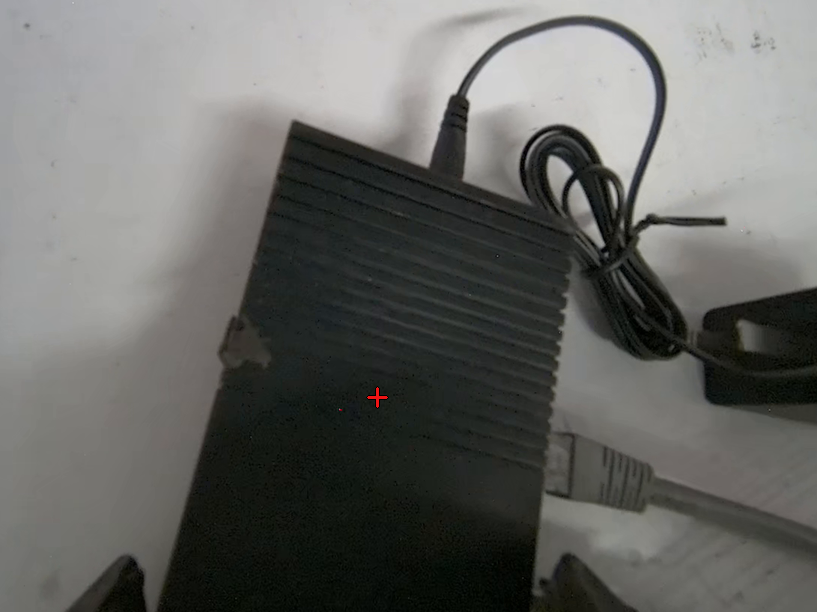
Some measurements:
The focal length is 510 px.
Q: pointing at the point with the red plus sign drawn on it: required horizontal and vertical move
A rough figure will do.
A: Right: 1 cm, then up: 3 cm.
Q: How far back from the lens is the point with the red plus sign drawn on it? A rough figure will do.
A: 9 cm.
